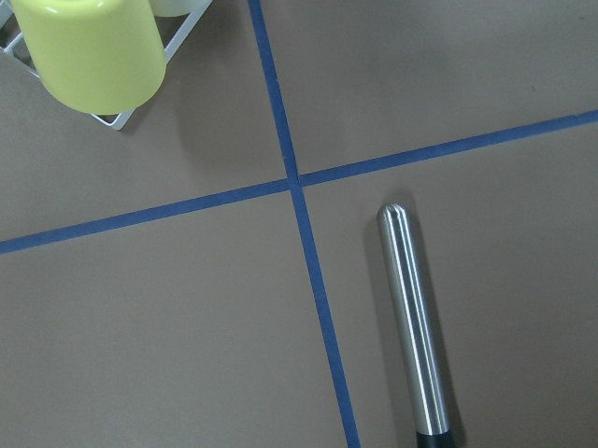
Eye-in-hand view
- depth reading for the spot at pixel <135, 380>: 34.3 centimetres.
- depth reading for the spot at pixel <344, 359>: 34.4 centimetres.
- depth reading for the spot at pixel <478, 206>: 34.8 centimetres.
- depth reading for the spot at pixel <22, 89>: 34.9 centimetres.
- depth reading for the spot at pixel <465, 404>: 34.4 centimetres.
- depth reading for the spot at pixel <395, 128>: 34.9 centimetres.
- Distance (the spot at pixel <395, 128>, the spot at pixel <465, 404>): 22.7 centimetres.
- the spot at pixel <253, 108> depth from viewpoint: 34.9 centimetres.
